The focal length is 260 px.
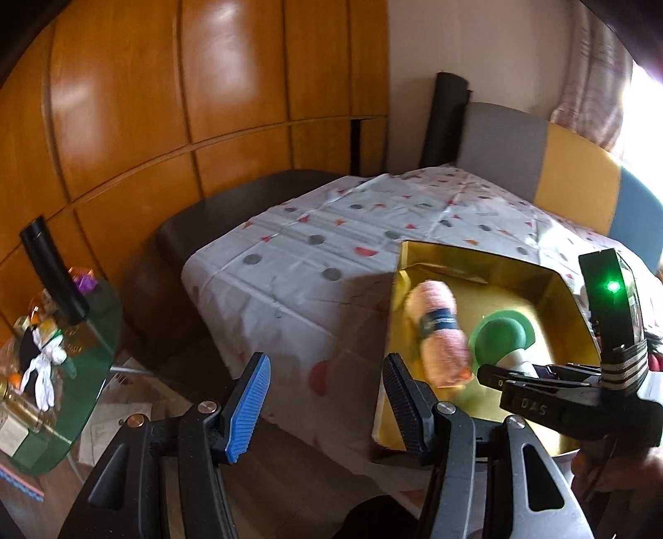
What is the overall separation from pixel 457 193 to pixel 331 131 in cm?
65.7

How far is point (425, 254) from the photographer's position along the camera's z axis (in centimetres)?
34.7

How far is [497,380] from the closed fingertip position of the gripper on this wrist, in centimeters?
14.6

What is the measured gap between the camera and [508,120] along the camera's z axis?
0.674 metres

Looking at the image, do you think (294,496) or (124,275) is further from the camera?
(124,275)

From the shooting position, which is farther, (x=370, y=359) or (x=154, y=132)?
(x=154, y=132)

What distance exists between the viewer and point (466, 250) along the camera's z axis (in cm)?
32.2

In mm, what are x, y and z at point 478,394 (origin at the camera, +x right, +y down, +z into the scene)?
(155, 107, 209)

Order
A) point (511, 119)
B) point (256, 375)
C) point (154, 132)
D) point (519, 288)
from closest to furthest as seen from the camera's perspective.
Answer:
point (256, 375), point (519, 288), point (154, 132), point (511, 119)

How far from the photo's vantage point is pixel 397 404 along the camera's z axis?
9.1cm

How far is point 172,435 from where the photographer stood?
6.2 centimetres

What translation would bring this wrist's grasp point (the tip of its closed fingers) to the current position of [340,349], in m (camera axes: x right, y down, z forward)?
(0.016, 0.030, 0.138)

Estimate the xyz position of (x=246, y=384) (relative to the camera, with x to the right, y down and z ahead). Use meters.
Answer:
(-0.030, 0.036, 0.089)

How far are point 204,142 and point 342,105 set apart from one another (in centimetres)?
68.5

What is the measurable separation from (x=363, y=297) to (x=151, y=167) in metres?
0.658

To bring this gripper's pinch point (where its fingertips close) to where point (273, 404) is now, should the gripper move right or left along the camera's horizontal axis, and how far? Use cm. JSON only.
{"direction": "left", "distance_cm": 6.0}

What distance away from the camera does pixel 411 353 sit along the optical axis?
259mm

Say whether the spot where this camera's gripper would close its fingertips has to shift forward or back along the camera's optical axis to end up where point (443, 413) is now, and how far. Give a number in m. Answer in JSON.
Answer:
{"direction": "back", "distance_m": 0.060}

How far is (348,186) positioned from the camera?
64.9cm

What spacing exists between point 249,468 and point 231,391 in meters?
0.656

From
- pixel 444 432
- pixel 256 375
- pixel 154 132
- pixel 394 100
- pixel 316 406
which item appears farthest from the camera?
pixel 394 100

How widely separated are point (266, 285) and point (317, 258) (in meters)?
0.095

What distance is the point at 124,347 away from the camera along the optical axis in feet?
2.088

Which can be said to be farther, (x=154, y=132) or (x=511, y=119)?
(x=511, y=119)

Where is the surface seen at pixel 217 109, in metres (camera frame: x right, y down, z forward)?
(-0.326, -0.543, 0.575)

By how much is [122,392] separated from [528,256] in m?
1.026

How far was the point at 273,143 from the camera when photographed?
0.796 m
